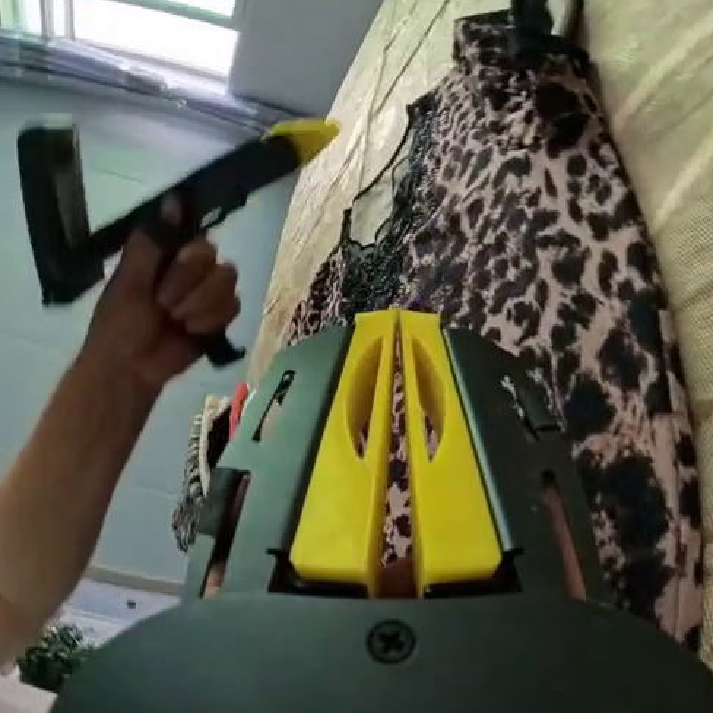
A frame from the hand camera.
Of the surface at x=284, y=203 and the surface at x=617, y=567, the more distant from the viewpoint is the surface at x=284, y=203.
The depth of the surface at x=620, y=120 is 0.177 metres.
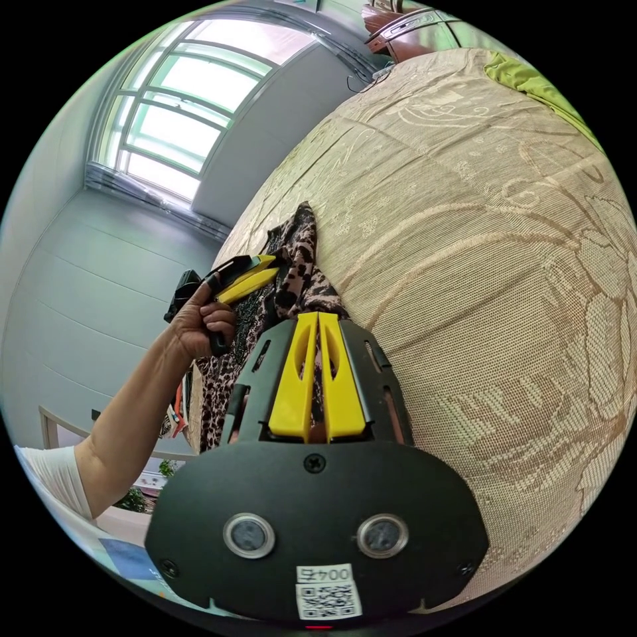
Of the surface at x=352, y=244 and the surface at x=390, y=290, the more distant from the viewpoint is the surface at x=352, y=244.
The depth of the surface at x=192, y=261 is 2.102 metres.
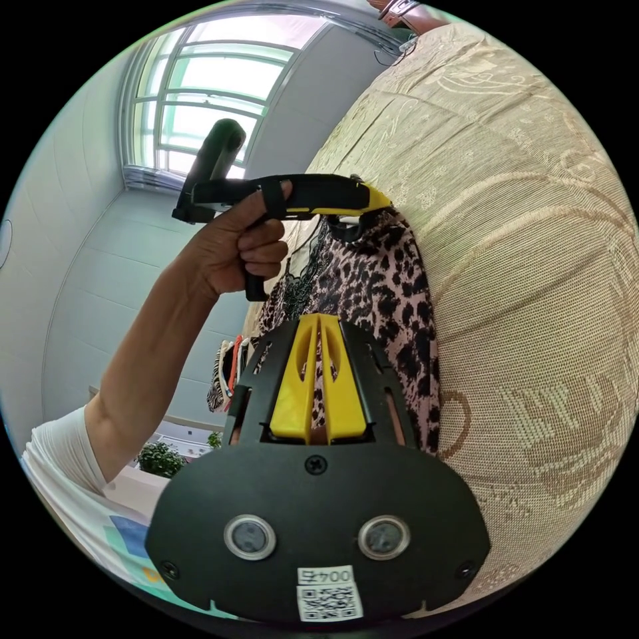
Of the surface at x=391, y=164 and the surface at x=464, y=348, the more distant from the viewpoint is the surface at x=391, y=164.
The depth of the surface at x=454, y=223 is 0.139 metres.
